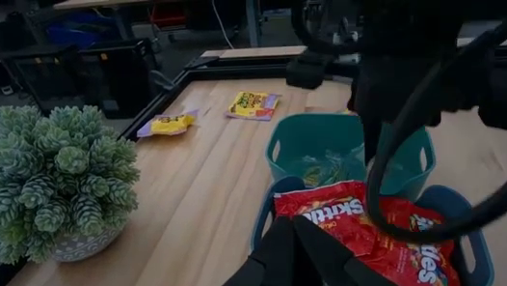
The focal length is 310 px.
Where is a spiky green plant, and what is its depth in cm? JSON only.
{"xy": [41, 189], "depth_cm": 22.6}
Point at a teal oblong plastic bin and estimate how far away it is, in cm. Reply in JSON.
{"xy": [309, 133], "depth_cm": 36.7}
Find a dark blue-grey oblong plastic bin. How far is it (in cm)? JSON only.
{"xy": [440, 198], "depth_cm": 24.8}
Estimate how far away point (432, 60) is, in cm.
17.9
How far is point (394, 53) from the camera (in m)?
0.190
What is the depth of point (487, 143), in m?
0.375
